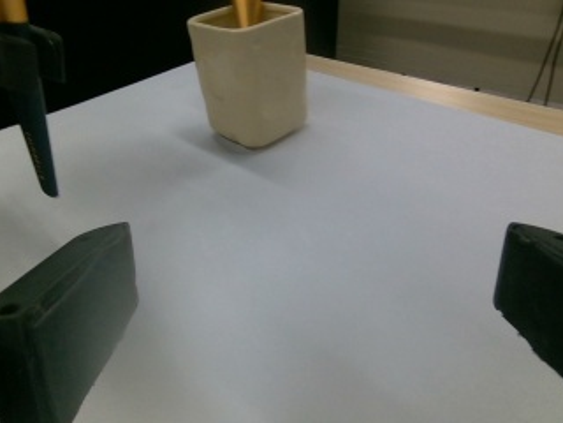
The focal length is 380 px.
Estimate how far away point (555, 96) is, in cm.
123.3
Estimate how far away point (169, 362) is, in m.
0.200
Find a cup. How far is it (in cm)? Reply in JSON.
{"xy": [252, 69], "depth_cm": 30.7}
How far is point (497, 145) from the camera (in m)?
0.330
